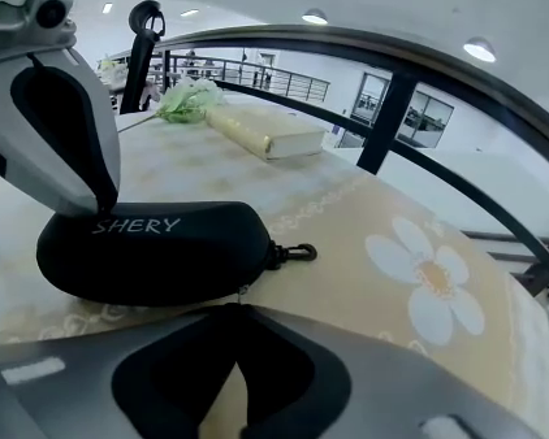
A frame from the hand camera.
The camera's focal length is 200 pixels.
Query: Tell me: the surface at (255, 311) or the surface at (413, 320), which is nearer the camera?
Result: the surface at (255, 311)
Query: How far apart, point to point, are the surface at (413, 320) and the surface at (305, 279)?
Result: 0.102m
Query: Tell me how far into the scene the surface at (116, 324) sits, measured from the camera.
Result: 0.089m
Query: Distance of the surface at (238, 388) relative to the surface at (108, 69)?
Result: 1.801m
